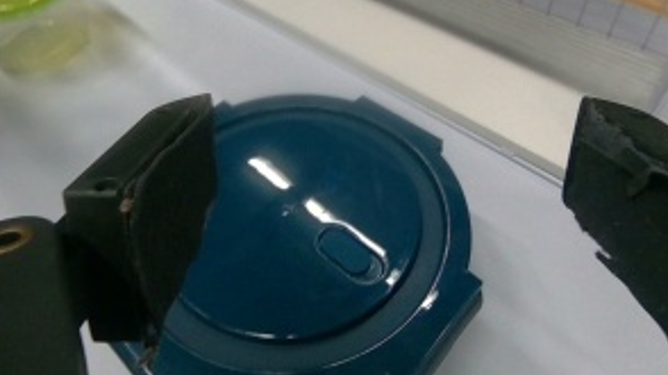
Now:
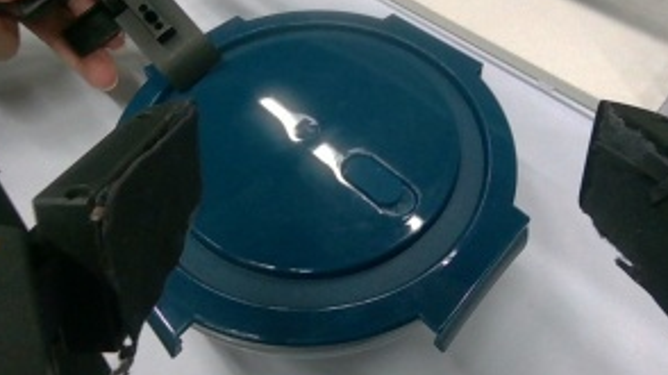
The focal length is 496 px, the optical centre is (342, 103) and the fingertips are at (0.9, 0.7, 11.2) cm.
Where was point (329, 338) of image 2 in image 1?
out of view
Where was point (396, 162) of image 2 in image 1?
[365, 233]
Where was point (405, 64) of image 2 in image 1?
[373, 143]
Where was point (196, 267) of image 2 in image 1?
[185, 335]
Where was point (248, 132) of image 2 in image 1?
[233, 203]
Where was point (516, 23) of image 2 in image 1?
[479, 93]
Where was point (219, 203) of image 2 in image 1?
[204, 270]
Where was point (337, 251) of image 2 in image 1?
[313, 317]
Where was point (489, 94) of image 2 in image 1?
[449, 169]
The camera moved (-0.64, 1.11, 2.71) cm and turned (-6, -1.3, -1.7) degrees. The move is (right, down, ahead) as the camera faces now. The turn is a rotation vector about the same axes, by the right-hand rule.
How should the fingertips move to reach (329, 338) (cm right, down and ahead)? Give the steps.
Same point in image 1: out of view, so can't triangulate
Estimated depth ~ 13.7 cm
Right of the camera = (x - centre x) * depth / focal length = (329 - 342) * 13.7 / 496 = -0.4 cm
Down from the camera = (y - centre y) * depth / focal length = (338 - 103) * 13.7 / 496 = 6.5 cm
From the fingertips = (right, down, depth) - fingertips = (-0.4, 6.5, 13.7) - (0.9, 0.7, 11.2) = (-1.3, 5.8, 2.5) cm
Between the fingers? no
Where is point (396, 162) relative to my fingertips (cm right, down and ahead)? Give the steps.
Same point in image 1: (365, 233)
Lens distortion: small
Without the rotation = (365, 233) rotated by (6, 1.3, 1.7) degrees = (373, 180)
Shift in x = 373 - 396 = -23 px
Pixels from centre = 373 - 342 = 31 px
Depth = (focal length * move right - pixels from centre * move ahead) / shift = (496 * (-0.64) - 31 * 2.71) / (-23) = (-317.44 - 84.01) / (-23) = -401.45 / (-23) = 17.5 cm
Right of the camera = (x - centre x) * depth / focal length = (396 - 342) * 17.5 / 496 = 1.9 cm
Down from the camera = (y - centre y) * depth / focal length = (162 - 103) * 17.5 / 496 = 2.1 cm
From the fingertips = (right, down, depth) - fingertips = (1.9, 2.1, 17.5) - (0.9, 0.7, 11.2) = (1.0, 1.4, 6.3) cm
Between the fingers? no
